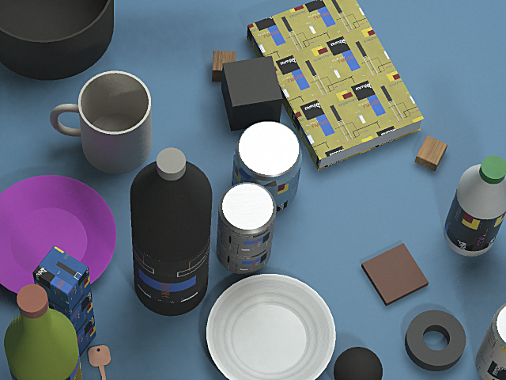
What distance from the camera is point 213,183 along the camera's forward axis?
6.565 feet

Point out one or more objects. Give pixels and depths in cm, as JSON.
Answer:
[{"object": "plate", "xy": [270, 330], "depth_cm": 191.2}, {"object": "can", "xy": [245, 228], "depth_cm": 184.0}]

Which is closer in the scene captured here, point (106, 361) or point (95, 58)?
point (106, 361)

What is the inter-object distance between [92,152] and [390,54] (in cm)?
41.4

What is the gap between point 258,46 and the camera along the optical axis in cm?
206.0

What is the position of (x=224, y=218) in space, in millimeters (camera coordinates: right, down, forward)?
(-32, 32, 1846)

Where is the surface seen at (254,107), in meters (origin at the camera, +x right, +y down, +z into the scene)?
(0.001, -0.101, 1.992)

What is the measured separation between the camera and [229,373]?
1.871 m

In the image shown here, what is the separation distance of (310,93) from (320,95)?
13mm

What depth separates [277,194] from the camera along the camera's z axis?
193.7 centimetres

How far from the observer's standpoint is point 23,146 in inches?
79.22

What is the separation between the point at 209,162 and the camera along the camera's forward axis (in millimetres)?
2013

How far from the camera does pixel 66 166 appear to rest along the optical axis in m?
2.002

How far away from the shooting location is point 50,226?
1960 mm

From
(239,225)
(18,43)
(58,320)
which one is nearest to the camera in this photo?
(58,320)

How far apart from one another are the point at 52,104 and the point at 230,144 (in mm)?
230

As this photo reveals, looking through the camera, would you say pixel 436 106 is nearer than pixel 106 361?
No

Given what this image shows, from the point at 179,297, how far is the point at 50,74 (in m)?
0.360
